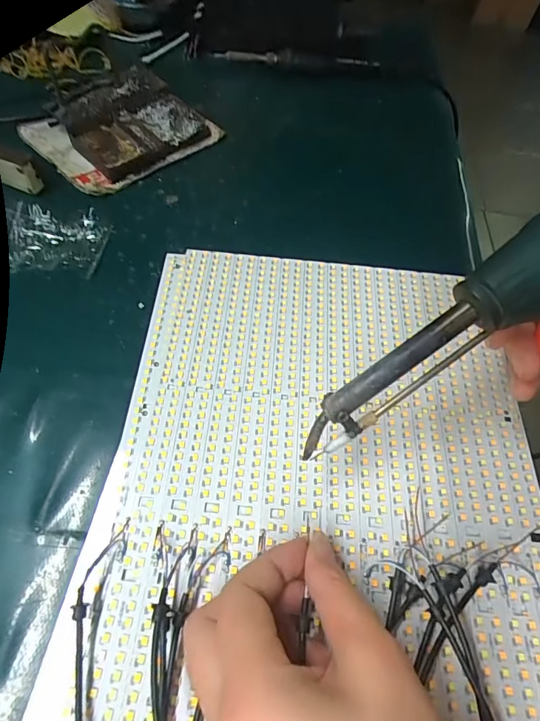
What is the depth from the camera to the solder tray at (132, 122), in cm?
38.5
